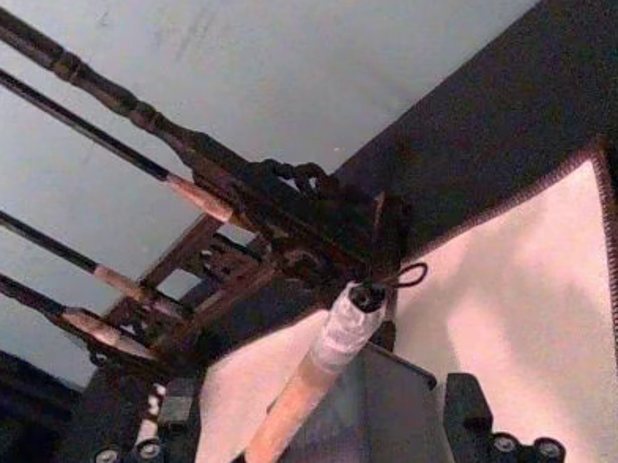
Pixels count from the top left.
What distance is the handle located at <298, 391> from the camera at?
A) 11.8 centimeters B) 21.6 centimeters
B
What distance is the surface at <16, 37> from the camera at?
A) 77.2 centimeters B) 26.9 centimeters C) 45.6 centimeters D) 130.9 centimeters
B
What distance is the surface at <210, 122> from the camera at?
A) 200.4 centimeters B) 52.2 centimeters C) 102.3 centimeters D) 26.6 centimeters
B
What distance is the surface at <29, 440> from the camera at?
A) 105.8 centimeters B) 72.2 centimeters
A
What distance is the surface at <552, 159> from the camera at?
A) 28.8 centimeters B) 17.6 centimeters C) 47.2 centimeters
A
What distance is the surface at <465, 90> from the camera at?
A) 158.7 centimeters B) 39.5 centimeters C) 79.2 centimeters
B
